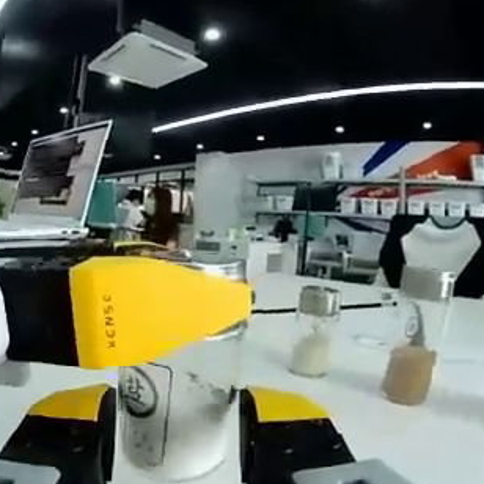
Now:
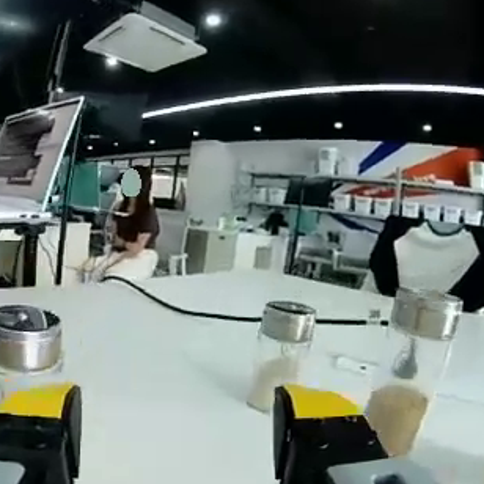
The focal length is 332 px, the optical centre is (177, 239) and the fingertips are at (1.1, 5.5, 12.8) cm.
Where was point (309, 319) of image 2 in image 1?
[336, 297]
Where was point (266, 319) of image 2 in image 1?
[299, 300]
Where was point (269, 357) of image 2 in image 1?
[303, 334]
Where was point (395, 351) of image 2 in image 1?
[405, 320]
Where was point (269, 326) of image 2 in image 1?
[302, 304]
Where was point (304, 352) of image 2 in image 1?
[333, 327]
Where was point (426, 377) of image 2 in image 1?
[432, 340]
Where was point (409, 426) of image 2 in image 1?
[423, 374]
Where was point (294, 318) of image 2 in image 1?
[323, 295]
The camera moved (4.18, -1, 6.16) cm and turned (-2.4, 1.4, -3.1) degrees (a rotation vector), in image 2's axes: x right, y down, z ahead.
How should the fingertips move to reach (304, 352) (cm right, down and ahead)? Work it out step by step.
Same point in image 1: (333, 327)
Lens distortion: large, but it mostly cancels out here
Corrected for the turn = (333, 327) rotated by (2.4, -1.4, 3.1) degrees = (317, 319)
Disparity in y = 319 - 352 = -33 px
Pixels from centre = 319 - 239 = 80 px
Depth = (focal length * move down - pixels from centre * move ahead) / disparity = (332 * (-1) - 80 * 6.16) / (-33) = (-332 - 492.8) / (-33) = -824.8 / (-33) = 25.0 cm
Right of the camera: about 10.5 cm
Down from the camera: about 9.4 cm
Offset = (right, down, depth) - fingertips = (10.5, 9.4, 25.0) - (1.1, 5.5, 12.8) = (9.4, 3.9, 12.2) cm
If I closed now, would that point be between the fingertips? no
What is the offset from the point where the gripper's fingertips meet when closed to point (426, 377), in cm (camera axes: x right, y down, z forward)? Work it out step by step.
Same point in image 1: (432, 340)
Lens distortion: too large to triangulate
Depth: about 15.8 cm
Right of the camera: about 16.4 cm
Down from the camera: about 9.1 cm
Offset = (right, down, depth) - fingertips = (16.4, 9.1, 15.8) - (1.1, 5.5, 12.8) = (15.3, 3.6, 3.0) cm
If I closed now, would that point be between the fingertips? no
